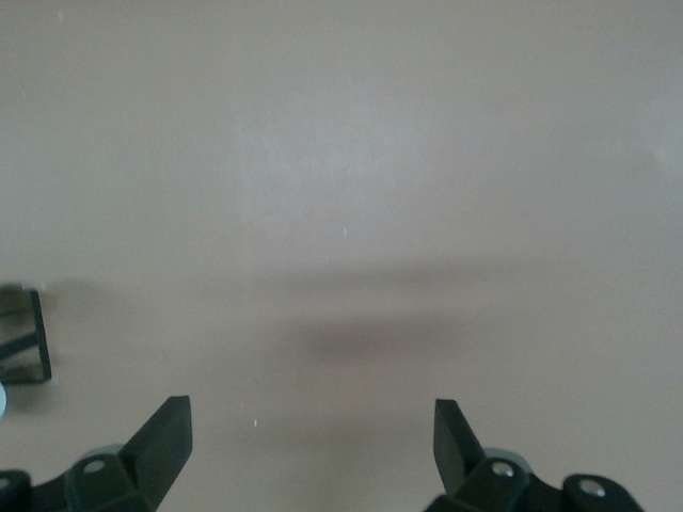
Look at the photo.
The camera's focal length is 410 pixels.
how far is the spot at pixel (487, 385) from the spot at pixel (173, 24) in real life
0.636 metres

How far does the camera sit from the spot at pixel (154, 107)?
0.532 metres

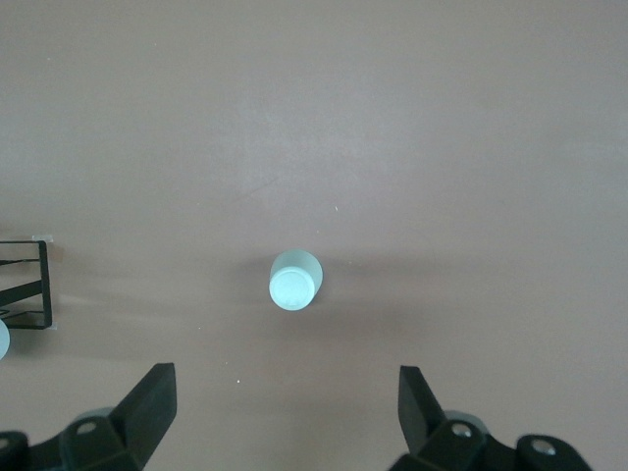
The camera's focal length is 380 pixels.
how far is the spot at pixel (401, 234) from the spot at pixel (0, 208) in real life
0.586 metres

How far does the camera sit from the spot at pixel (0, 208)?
0.551 metres

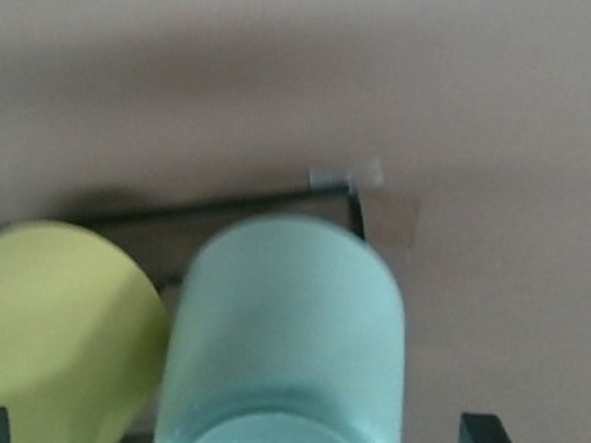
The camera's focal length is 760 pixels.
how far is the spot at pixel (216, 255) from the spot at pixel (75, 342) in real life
0.045 metres

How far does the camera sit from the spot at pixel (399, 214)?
0.324 metres

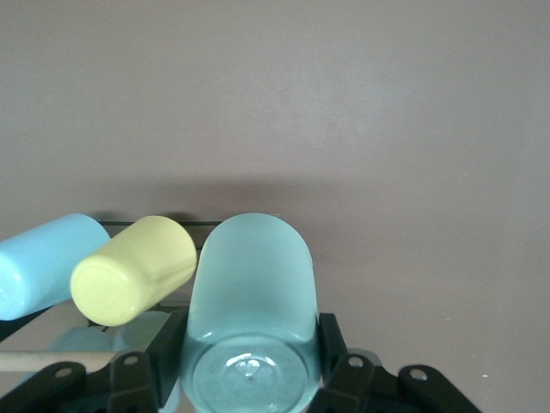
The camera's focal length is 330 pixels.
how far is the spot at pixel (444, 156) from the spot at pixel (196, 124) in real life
0.285 metres

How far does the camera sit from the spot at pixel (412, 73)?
0.362 metres

